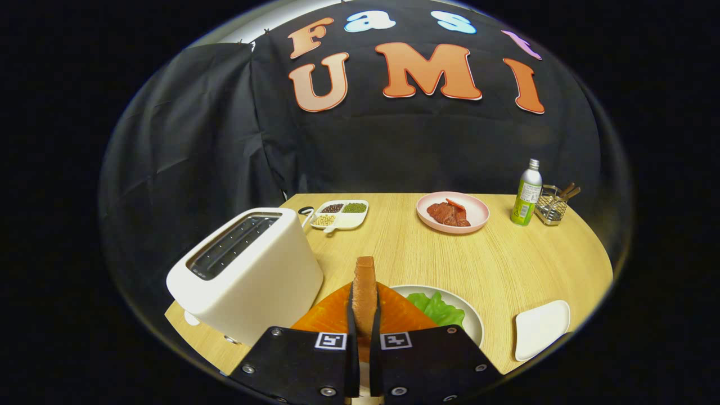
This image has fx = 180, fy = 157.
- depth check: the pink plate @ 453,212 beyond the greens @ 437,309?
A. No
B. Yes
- B
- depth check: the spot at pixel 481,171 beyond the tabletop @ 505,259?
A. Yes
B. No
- A
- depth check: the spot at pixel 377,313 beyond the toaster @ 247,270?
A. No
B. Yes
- A
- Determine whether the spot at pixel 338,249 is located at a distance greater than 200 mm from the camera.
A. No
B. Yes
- B
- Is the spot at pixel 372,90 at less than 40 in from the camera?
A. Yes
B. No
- A
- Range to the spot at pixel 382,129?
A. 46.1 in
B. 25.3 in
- B
